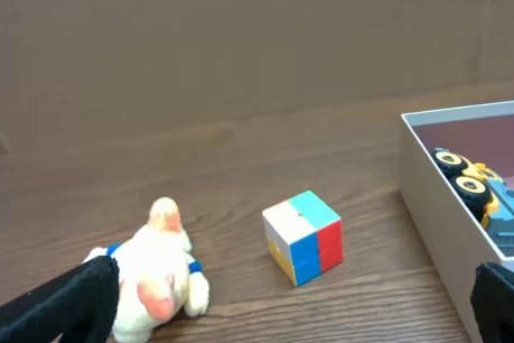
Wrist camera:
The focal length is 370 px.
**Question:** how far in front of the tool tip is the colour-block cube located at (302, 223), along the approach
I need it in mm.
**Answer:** 163 millimetres

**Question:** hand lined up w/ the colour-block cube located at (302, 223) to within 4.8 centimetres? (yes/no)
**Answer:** no

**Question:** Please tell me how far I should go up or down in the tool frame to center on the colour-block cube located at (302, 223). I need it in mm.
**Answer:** down 112 millimetres

